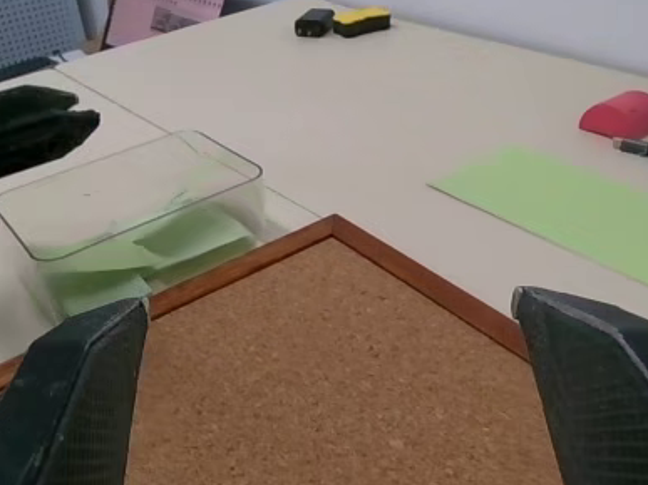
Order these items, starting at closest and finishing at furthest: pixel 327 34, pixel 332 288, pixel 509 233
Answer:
pixel 332 288 < pixel 509 233 < pixel 327 34

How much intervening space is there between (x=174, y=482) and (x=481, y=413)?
13.5 cm

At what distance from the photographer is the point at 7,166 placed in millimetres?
339

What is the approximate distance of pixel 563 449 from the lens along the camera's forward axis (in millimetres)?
90

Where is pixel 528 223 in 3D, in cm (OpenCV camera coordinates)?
(13.4, -1.2, 44.6)

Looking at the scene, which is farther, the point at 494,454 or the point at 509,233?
the point at 509,233

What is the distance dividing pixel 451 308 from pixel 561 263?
3.80 inches

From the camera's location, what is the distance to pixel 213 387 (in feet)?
1.012

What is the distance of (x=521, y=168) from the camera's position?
515mm

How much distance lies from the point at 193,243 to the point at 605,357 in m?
0.345

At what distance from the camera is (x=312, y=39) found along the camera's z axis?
0.814m

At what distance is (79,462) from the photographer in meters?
0.066

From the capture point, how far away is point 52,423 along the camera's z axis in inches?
2.44

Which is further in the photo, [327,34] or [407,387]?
[327,34]

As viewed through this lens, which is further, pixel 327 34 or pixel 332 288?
pixel 327 34

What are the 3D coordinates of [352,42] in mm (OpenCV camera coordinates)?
(33, -240, 802)

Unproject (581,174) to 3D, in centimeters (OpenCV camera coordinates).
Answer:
(19.0, -5.0, 50.5)

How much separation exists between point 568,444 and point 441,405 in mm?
215

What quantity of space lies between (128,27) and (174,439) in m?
1.097

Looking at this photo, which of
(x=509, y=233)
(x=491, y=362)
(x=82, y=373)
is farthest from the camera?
(x=509, y=233)

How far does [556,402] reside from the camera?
3.65 inches

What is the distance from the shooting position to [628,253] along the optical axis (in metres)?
0.415

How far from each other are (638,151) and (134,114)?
444 millimetres
